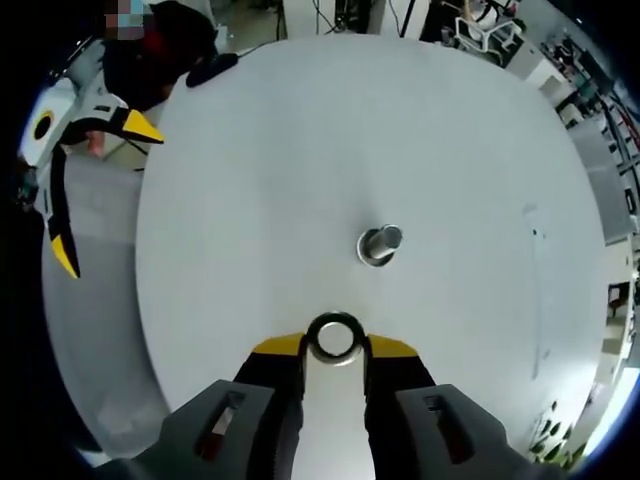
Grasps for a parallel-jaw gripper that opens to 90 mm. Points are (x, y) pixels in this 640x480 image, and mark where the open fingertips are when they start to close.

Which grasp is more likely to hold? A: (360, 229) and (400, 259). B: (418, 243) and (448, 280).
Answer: A

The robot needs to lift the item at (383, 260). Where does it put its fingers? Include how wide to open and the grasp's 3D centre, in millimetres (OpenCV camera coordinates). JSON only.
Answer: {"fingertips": [[367, 223], [393, 265]], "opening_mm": 41, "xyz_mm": [43, 0, 170]}

